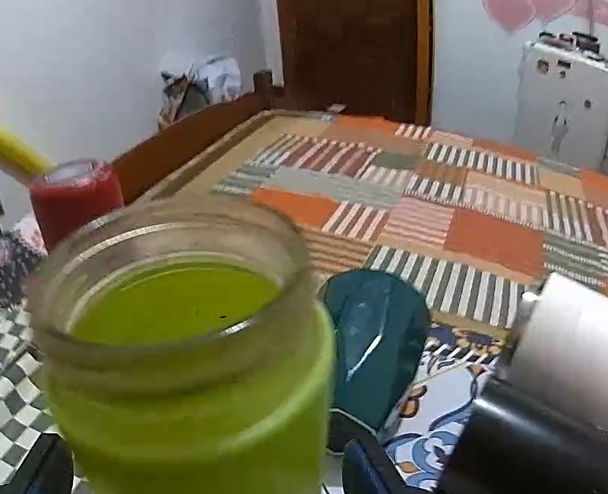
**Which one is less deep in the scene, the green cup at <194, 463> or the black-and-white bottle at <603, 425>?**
The green cup.

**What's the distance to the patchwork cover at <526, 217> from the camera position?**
87.8cm.

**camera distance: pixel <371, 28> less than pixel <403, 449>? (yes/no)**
No.

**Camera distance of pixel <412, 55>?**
249.1cm.

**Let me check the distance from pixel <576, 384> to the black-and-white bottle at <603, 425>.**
2.7cm.

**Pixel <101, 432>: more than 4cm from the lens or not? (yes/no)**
Yes.

